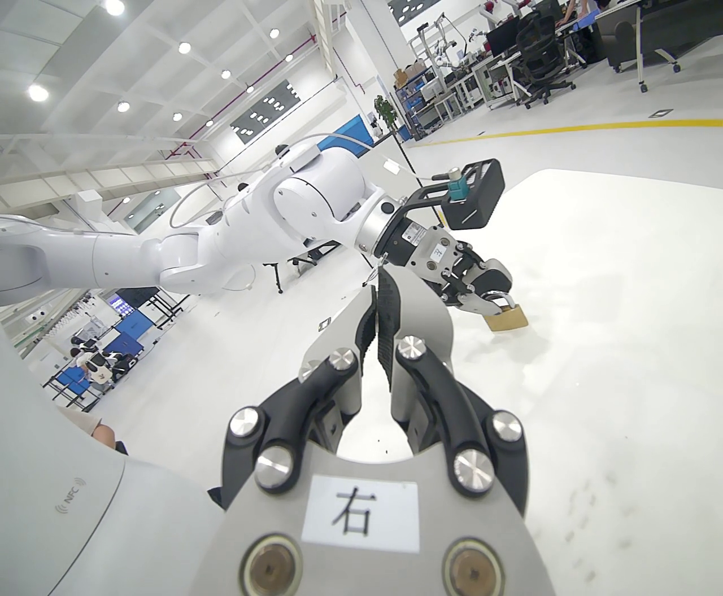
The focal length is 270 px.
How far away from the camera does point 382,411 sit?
1.188ft

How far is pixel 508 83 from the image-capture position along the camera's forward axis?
4.285m

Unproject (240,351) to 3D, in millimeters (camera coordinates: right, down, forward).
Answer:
(-1436, 769, 2962)

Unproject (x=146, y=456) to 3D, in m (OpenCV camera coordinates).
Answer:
(-2.098, 1.634, 2.293)

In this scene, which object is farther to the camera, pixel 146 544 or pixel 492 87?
pixel 492 87

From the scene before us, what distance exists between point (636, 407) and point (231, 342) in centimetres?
374.2

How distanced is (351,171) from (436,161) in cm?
461.9

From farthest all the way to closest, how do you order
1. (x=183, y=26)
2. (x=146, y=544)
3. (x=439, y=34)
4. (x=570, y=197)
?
1. (x=439, y=34)
2. (x=183, y=26)
3. (x=570, y=197)
4. (x=146, y=544)

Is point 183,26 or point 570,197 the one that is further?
point 183,26

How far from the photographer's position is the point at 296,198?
0.289 metres

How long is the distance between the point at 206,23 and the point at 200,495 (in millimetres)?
5566

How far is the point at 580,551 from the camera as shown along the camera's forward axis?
15.9cm

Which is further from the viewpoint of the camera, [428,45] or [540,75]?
[428,45]

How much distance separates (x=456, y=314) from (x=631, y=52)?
425.3cm

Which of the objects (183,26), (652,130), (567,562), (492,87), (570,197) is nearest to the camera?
(567,562)

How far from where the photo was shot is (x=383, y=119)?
19.789 ft

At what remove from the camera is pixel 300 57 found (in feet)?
18.417

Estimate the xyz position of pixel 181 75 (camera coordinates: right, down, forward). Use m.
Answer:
(-3.172, -3.514, 4.177)

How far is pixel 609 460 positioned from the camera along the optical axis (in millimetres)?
187

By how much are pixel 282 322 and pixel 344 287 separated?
0.846m

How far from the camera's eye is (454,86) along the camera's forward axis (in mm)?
5282

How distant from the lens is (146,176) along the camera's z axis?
5123mm

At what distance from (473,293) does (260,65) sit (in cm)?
736.5
